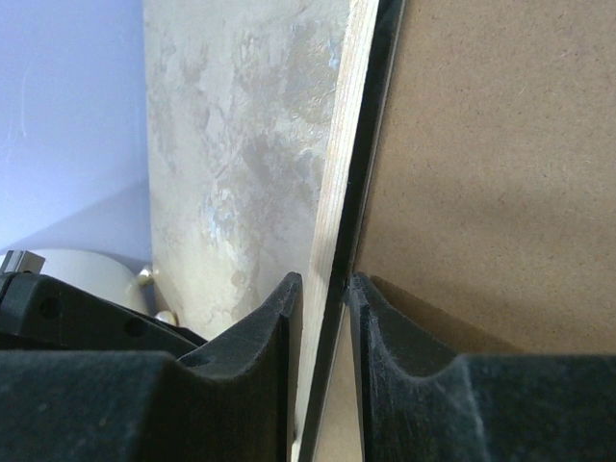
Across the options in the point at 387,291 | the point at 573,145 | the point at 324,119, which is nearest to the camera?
the point at 573,145

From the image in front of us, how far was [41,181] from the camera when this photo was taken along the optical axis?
0.479 metres

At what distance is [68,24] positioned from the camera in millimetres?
442

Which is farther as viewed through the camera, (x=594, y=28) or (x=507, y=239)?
(x=507, y=239)

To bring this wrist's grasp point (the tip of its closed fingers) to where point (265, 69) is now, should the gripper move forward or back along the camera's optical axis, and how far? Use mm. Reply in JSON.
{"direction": "forward", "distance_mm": 72}

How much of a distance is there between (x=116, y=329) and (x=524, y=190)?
0.152 meters

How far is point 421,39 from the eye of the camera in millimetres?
115

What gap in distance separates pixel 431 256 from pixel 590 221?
0.045m

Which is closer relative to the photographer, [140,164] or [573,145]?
[573,145]

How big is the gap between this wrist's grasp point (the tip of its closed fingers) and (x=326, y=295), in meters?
0.012

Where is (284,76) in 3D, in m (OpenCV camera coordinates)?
(-0.011, -0.075, 0.205)

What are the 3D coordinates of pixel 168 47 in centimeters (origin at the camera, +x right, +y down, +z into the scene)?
(-12.1, -16.0, 37.2)

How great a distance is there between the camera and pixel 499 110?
98 millimetres

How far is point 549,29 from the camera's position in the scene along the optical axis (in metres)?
0.086

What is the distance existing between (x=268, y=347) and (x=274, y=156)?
6.04 inches

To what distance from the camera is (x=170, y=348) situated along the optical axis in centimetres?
17.6

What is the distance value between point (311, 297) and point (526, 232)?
9.3cm

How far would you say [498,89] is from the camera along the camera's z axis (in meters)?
0.097

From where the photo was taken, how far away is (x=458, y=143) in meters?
0.109

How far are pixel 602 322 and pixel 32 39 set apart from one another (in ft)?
1.734

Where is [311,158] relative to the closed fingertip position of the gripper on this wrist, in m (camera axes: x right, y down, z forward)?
(-0.005, -0.051, 0.042)

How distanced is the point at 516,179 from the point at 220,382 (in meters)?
0.083

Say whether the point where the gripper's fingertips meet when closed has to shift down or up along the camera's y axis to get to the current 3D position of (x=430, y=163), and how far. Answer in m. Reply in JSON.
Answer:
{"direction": "up", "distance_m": 0.037}

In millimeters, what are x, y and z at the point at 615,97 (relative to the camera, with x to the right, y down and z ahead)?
(59, -26, 77)

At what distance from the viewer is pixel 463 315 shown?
115 mm

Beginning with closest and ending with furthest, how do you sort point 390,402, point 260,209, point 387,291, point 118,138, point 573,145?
point 390,402
point 573,145
point 387,291
point 260,209
point 118,138

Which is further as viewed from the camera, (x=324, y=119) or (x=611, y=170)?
(x=324, y=119)
